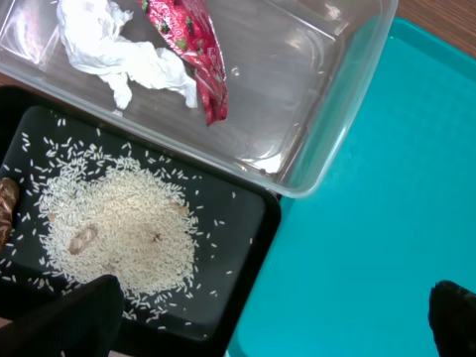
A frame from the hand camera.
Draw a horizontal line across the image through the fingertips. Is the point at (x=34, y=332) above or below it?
Below.
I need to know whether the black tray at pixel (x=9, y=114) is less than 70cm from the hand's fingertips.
Yep.
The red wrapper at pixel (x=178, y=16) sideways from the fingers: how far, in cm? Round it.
Left 9cm.
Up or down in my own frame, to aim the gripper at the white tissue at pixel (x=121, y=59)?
Up.
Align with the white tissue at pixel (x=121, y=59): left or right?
Left.
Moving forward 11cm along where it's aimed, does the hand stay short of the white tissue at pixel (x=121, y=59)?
Yep.
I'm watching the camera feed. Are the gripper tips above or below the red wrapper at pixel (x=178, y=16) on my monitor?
Below.
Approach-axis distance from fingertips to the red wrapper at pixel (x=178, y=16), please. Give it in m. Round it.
Around 0.25m.
